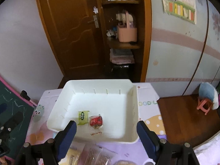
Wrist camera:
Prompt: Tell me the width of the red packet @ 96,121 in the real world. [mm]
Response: Maybe 53mm.

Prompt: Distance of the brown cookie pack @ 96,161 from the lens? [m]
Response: Roughly 0.231m.

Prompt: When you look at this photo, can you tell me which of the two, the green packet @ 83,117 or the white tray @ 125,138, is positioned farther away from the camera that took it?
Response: The green packet, it's more distant.

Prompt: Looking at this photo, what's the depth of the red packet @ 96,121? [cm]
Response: Roughly 33.3cm from the viewpoint.

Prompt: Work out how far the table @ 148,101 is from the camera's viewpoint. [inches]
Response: 15.5in or so.

